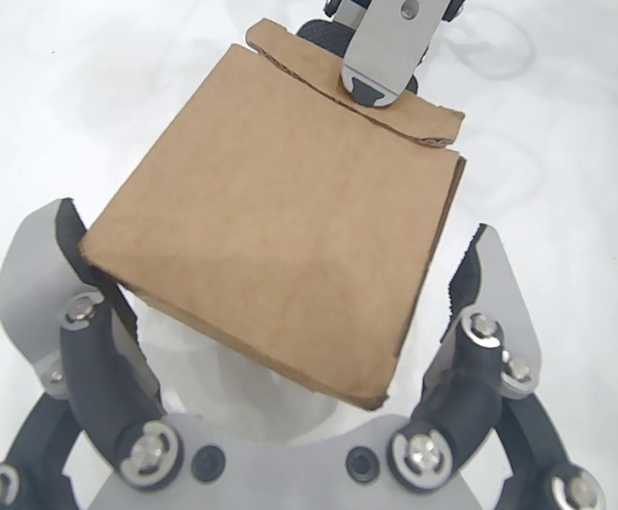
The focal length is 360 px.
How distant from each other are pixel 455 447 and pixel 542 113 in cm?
24.8

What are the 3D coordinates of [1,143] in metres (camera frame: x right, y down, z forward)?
(-0.157, -0.055, 0.166)

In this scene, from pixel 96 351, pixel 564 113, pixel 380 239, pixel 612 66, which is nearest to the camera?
pixel 96 351

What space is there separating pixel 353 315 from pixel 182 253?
4.6 cm

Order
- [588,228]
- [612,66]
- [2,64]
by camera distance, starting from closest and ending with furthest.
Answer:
[2,64] → [588,228] → [612,66]

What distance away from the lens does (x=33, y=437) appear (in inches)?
2.97

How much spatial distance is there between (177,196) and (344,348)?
5.8 centimetres

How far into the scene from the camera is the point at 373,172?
11.1 centimetres

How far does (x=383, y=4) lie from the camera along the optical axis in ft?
0.339

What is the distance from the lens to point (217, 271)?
0.290ft

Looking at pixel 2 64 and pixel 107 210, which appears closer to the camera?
pixel 107 210

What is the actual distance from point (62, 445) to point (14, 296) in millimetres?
35

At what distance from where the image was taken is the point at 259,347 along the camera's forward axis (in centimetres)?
8.6

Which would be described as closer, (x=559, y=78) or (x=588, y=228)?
(x=588, y=228)

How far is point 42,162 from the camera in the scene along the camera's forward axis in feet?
0.549

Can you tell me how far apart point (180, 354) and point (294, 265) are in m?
0.092

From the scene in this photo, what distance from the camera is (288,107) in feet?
0.365

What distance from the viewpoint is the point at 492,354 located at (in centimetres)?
8.3

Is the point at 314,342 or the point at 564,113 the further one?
the point at 564,113

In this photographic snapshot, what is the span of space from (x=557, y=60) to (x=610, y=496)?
27.1cm

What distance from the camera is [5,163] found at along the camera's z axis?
0.538ft

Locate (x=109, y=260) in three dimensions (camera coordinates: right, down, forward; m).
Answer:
(-0.048, 0.002, 0.086)

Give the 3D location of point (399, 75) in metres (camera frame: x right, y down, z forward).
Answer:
(0.029, -0.057, 0.110)
